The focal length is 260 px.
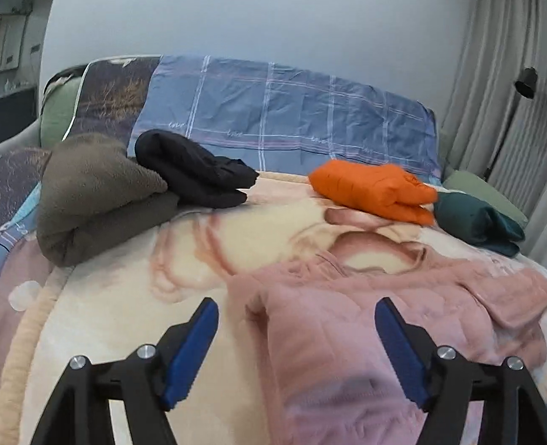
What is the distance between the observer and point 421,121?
3.967 ft

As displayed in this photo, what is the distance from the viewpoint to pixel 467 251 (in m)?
0.49

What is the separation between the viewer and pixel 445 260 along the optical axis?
0.41 metres

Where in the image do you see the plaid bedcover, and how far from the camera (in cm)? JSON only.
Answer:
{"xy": [286, 112], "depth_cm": 108.7}

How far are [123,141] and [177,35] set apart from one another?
61.7 centimetres

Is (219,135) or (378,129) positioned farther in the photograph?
(378,129)

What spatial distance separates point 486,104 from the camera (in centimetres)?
106.8

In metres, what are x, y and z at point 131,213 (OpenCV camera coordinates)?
(-0.235, -0.017, 0.384)

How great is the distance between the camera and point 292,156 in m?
1.04

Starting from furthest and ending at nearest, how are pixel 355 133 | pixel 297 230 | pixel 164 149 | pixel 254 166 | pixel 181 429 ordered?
pixel 355 133, pixel 254 166, pixel 297 230, pixel 164 149, pixel 181 429

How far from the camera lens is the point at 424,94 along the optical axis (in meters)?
1.32

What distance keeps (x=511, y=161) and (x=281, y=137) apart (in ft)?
4.11

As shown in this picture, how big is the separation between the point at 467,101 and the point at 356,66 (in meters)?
0.83

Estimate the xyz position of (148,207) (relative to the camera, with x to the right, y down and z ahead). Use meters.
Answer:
(-0.212, -0.027, 0.403)

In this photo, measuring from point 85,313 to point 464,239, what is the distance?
80.5 cm

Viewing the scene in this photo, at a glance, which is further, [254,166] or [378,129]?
[378,129]

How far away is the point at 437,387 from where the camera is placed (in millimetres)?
53

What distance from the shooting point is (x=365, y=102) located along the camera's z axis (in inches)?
45.52
